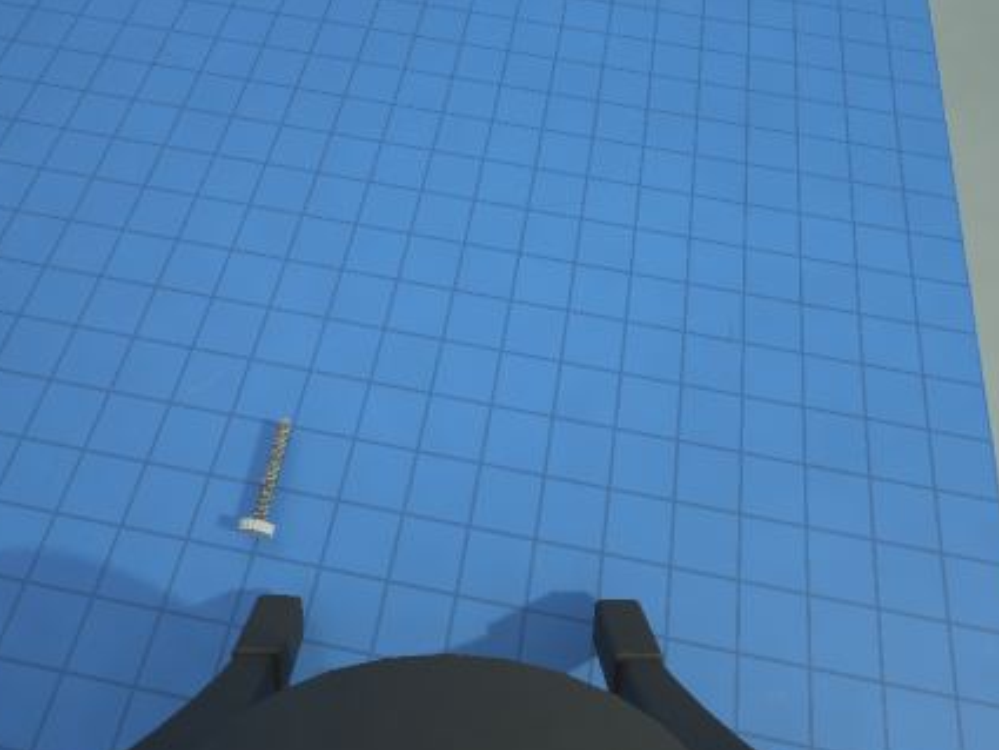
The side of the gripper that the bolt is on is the left.
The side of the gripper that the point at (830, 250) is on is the right.
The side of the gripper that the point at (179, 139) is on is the left.
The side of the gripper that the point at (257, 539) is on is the left.
